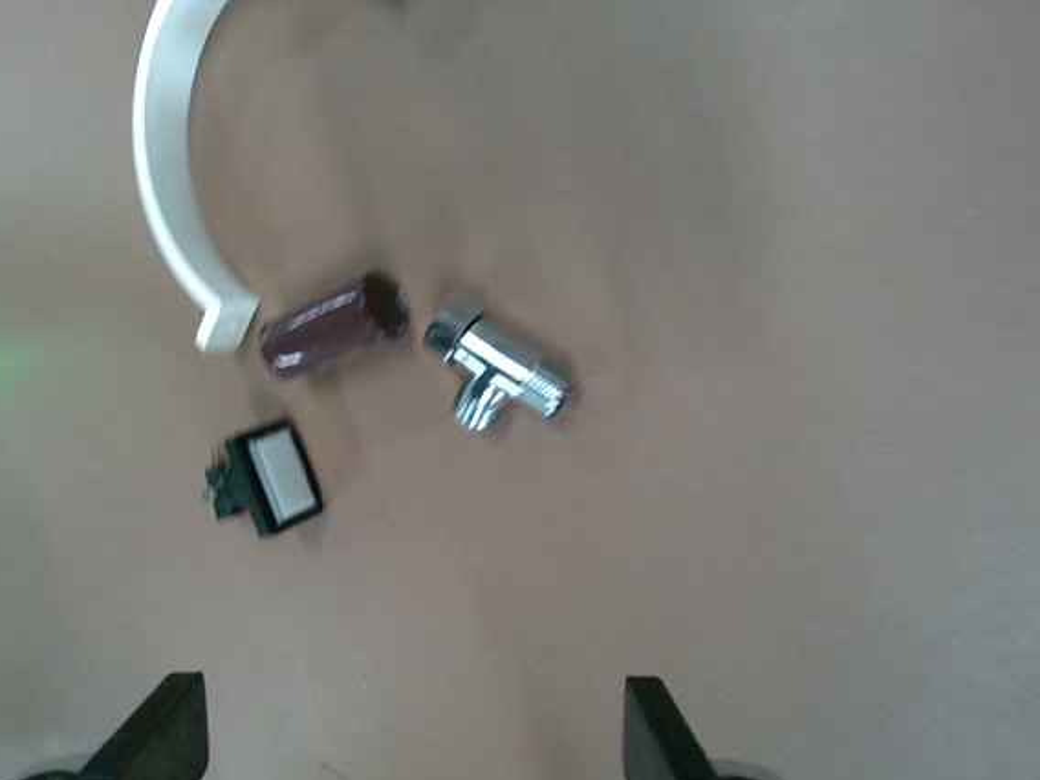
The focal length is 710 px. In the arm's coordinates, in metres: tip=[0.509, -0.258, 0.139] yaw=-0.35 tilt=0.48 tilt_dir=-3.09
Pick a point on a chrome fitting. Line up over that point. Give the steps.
Chrome fitting: at (500, 363)
Where the gripper would land: (586, 513)
Error right in the picture ≈ -0.030 m
Error up in the picture ≈ 0.062 m
Picture right, in the arm's axes = (cos(yaw), sin(yaw)) = (cos(-0.35), sin(-0.35)) = (0.939, -0.343)
Picture up, in the arm's axes = (-sin(yaw), cos(yaw)) = (0.343, 0.939)
Move = error right × picture right + error up × picture up = -0.030 × (0.939, -0.343) + 0.062 × (0.343, 0.939) = (-0.007, 0.069) m
New position = tip + move = (0.509, -0.258) + (-0.007, 0.069) = (0.502, -0.189) m
Distance to move = √((-0.007)² + 0.069²) = 0.069 m
Lined up already (within 0.02 m)? 0.069 ≥ 0.02, so no
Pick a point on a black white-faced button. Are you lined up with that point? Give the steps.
Black white-faced button: at (275, 476)
Where the gripper would land: (586, 513)
Error right in the picture ≈ -0.144 m
Error up in the picture ≈ 0.004 m
Picture right, in the arm's axes = (cos(yaw), sin(yaw)) = (cos(-0.35), sin(-0.35)) = (0.939, -0.343)
Picture up, in the arm's axes = (-sin(yaw), cos(yaw)) = (0.343, 0.939)
Move = error right × picture right + error up × picture up = -0.144 × (0.939, -0.343) + 0.004 × (0.343, 0.939) = (-0.134, 0.053) m
New position = tip + move = (0.509, -0.258) + (-0.134, 0.053) = (0.375, -0.205) m
Distance to move = √((-0.134)² + 0.053²) = 0.144 m
Lined up (within 0.02 m)? 0.144 ≥ 0.02, so no
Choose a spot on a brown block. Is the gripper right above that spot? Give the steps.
Brown block: at (330, 328)
Where the gripper would land: (586, 513)
Error right in the picture ≈ -0.102 m
Error up in the picture ≈ 0.075 m
Picture right, in the arm's axes = (cos(yaw), sin(yaw)) = (cos(-0.35), sin(-0.35)) = (0.939, -0.343)
Picture up, in the arm's axes = (-sin(yaw), cos(yaw)) = (0.343, 0.939)
Move = error right × picture right + error up × picture up = -0.102 × (0.939, -0.343) + 0.075 × (0.343, 0.939) = (-0.070, 0.105) m
New position = tip + move = (0.509, -0.258) + (-0.070, 0.105) = (0.439, -0.153) m
Distance to move = √((-0.070)² + 0.105²) = 0.126 m
Lined up (within 0.02 m)? 0.126 ≥ 0.02, so no
